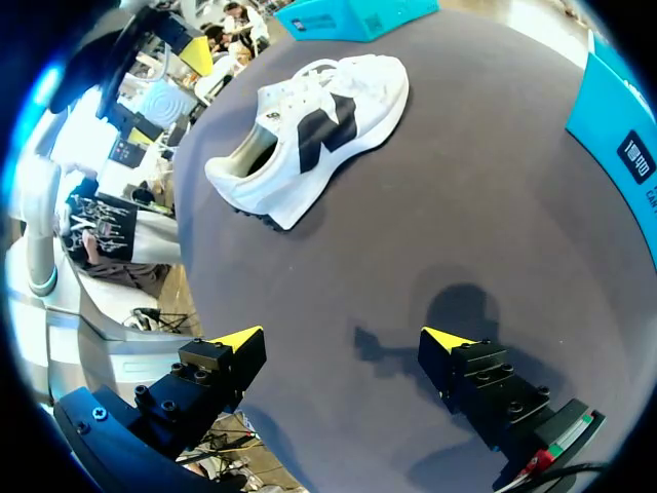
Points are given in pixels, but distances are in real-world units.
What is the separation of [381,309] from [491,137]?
23.3cm

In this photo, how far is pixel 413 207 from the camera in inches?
8.23

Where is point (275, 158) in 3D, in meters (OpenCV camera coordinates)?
(-0.065, -0.090, 0.186)

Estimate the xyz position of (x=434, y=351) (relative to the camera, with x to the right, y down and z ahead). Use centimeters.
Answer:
(4.4, 4.8, 8.9)

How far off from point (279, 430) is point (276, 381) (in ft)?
0.29

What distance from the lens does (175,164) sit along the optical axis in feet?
2.00

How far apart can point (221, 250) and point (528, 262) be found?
42.9 centimetres

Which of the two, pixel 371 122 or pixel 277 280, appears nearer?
pixel 371 122

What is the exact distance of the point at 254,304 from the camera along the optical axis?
277 millimetres

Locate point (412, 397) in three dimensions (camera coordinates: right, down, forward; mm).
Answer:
(69, 146, 173)

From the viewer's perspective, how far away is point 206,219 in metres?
0.38

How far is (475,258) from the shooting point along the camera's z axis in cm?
17.5

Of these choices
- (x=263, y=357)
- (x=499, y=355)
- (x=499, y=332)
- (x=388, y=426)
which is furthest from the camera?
(x=388, y=426)

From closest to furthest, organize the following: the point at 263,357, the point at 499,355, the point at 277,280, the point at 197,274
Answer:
1. the point at 499,355
2. the point at 263,357
3. the point at 277,280
4. the point at 197,274

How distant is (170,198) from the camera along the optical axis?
244.7cm

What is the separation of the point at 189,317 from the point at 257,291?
206.5 cm

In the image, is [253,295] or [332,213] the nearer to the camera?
[332,213]

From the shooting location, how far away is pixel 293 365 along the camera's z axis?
235mm

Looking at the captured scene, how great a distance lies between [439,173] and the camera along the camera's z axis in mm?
202

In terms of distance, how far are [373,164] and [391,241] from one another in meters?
0.10

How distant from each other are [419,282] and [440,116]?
0.671 ft

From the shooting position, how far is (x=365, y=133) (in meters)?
0.21

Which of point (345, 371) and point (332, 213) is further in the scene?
point (332, 213)
